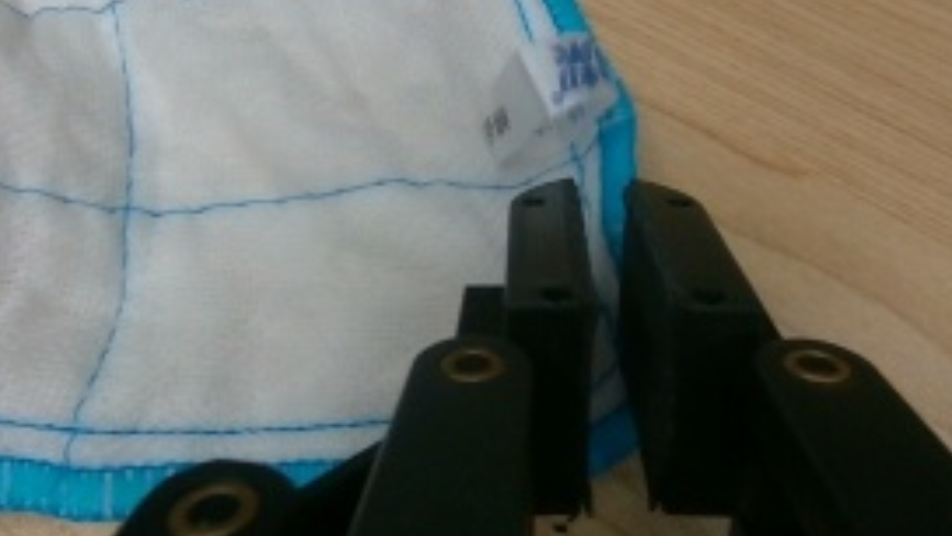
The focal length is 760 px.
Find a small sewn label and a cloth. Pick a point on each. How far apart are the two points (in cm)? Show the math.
Small sewn label: pixel (554, 96), depth: about 10.7 cm
Cloth: pixel (162, 12), depth: about 13.0 cm
Offset in the image plane: about 6.9 cm
Depth offset = 13.0 - 10.7 = 2.3 cm
Straight-line distance = sqrt(offset in the image plane^2 + depth offset^2) = sqrt(6.9^2 + 2.3^2) = 7.3 cm
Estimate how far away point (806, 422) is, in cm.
6.4
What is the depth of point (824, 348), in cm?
7.3
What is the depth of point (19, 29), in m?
0.126
